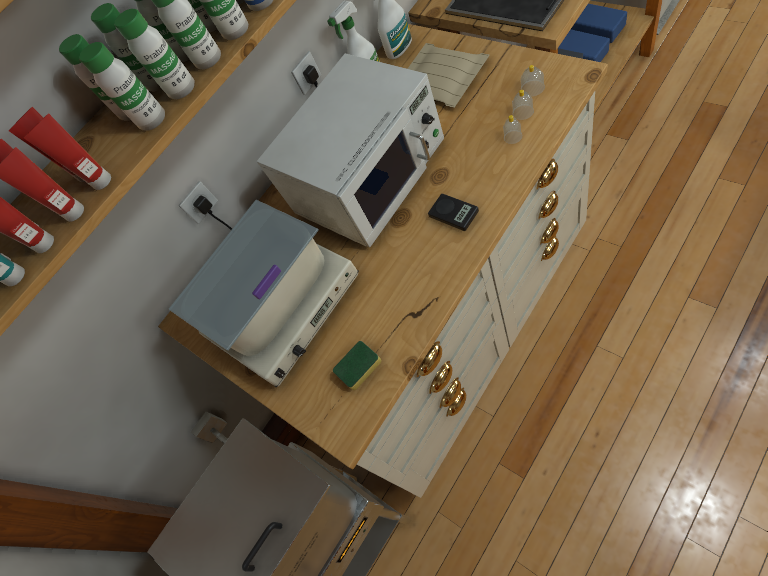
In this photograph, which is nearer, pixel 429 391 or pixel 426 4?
pixel 429 391

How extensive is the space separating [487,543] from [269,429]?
0.889 metres

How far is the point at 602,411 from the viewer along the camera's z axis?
6.140ft

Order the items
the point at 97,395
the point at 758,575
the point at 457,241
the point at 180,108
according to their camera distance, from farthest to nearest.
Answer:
1. the point at 758,575
2. the point at 97,395
3. the point at 457,241
4. the point at 180,108

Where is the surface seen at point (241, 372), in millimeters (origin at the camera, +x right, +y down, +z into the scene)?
(-349, 207, 1302)

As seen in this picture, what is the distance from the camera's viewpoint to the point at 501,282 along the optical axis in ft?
5.000

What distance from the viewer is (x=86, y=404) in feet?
4.479

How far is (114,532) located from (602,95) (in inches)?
93.02

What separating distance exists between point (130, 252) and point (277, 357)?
0.454 metres

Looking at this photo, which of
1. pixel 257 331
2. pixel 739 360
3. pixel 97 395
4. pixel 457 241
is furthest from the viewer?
pixel 739 360

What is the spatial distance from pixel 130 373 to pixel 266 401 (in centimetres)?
45.4

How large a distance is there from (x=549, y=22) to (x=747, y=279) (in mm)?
1186

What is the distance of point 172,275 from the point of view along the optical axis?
4.654 feet

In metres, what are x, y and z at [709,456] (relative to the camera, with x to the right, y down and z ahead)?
(1.051, 0.544, 1.719)

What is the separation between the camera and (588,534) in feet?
5.630

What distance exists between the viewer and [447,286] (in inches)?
49.15

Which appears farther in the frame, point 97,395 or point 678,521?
point 678,521

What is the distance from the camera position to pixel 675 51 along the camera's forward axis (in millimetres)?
2493

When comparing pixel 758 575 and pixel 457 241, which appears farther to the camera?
pixel 758 575

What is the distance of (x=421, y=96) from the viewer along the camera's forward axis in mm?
1278

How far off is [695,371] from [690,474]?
35.1cm

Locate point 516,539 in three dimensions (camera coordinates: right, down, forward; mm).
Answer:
(440, 835, 1768)

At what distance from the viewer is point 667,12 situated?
2.604 meters
